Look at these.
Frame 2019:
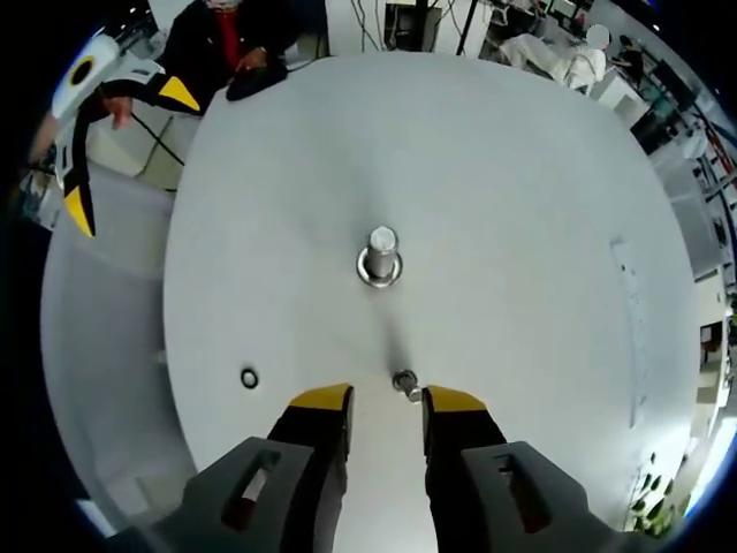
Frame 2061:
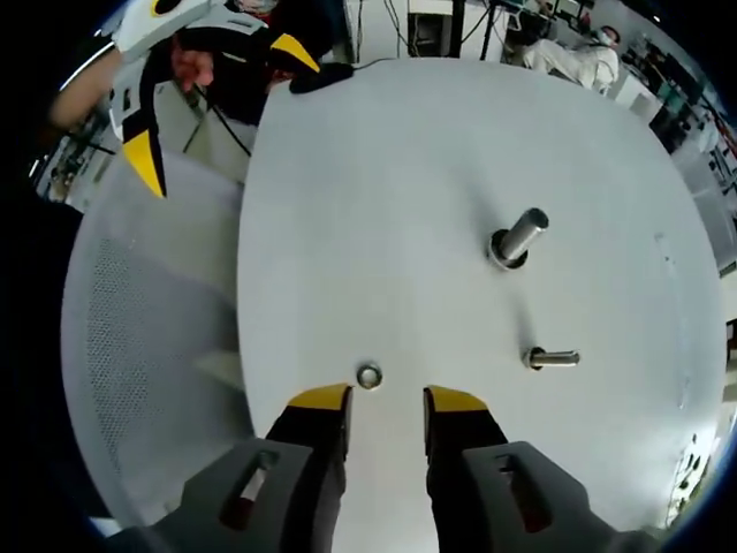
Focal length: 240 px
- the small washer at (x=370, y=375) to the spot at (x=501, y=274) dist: 0.134 m
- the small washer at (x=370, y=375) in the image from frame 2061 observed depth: 0.174 m
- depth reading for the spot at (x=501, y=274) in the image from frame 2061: 0.186 m
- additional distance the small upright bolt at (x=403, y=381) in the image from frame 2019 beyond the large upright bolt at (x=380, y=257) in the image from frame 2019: 0.027 m
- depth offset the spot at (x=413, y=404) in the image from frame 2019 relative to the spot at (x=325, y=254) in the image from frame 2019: -0.029 m
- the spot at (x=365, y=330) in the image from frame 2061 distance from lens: 0.184 m
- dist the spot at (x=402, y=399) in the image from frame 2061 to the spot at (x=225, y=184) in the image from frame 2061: 0.304 m
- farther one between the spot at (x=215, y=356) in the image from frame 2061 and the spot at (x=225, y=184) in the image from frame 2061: the spot at (x=225, y=184) in the image from frame 2061
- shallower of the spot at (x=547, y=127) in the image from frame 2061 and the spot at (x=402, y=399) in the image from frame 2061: the spot at (x=402, y=399) in the image from frame 2061
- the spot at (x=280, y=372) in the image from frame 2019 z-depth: 0.181 m
